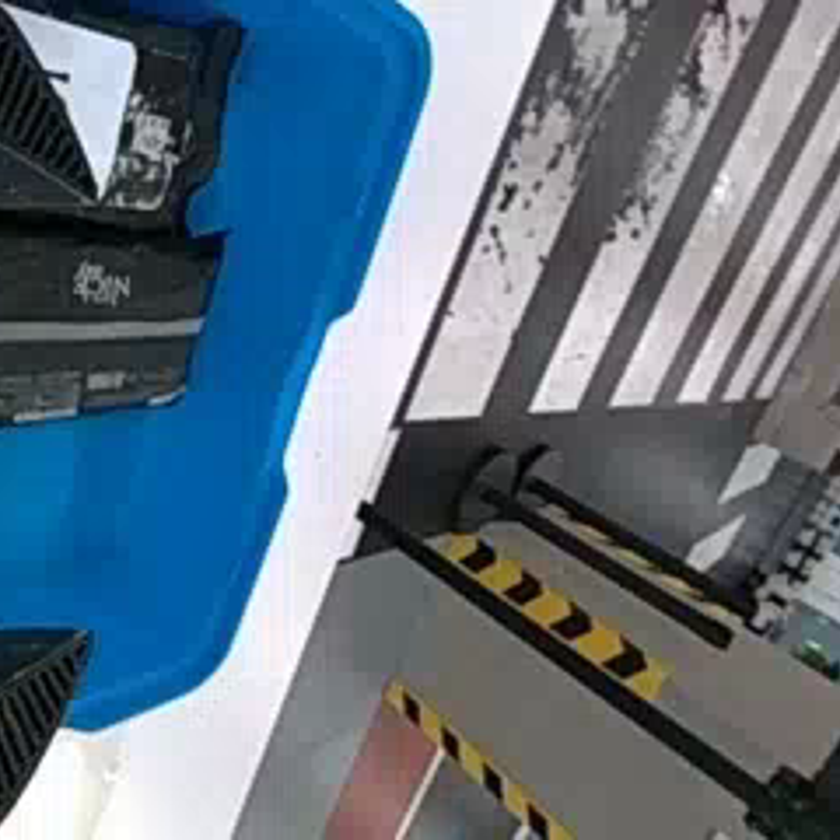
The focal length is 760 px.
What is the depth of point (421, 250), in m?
0.473
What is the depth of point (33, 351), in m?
0.268
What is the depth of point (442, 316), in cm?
194.0
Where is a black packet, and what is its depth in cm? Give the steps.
Position in the image: (36, 323)
Edges: (40, 416), (47, 227)
Span in the image = √((47 - 40)² + (416 - 227)²) = 189 px
Real span ≈ 7.0 cm
Depth = focal length · real span / span in the image = 760 · 7.0 / 189 = 28.1 cm
